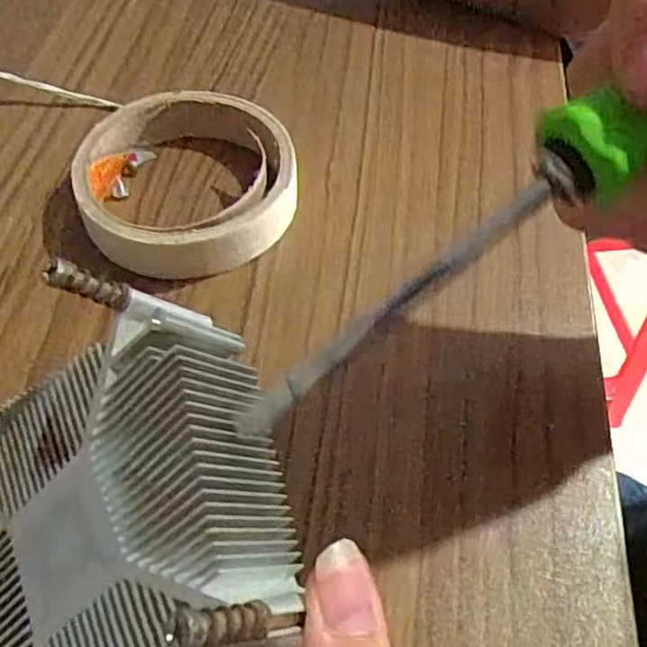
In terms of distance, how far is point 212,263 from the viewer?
25.7 cm

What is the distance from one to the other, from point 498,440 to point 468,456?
0.040 feet

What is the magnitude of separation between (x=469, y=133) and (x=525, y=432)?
153mm

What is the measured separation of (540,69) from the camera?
1.127ft

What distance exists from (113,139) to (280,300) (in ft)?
0.342

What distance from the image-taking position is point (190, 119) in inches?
11.85

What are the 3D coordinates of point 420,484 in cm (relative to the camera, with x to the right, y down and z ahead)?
(3.0, 5.0, 21.3)

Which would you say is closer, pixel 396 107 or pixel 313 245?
pixel 313 245

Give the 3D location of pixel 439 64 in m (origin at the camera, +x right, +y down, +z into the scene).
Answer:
(0.059, -0.131, 0.344)

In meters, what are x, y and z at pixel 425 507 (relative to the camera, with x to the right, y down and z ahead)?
(0.031, 0.057, 0.209)

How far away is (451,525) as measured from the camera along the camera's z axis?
205mm

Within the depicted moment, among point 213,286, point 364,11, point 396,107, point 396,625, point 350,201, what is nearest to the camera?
point 396,625

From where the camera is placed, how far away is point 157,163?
299 mm

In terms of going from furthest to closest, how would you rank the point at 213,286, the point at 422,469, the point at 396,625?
the point at 213,286
the point at 422,469
the point at 396,625

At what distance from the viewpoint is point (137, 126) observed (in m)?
0.294

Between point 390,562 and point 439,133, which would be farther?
point 439,133

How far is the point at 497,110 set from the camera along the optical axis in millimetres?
325

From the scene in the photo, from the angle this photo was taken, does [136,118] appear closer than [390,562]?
No

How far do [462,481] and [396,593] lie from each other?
0.042 metres

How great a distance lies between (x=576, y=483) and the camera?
0.213 m

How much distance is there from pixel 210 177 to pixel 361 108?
0.277ft

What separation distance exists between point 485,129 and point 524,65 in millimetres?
57

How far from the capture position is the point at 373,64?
0.344 m
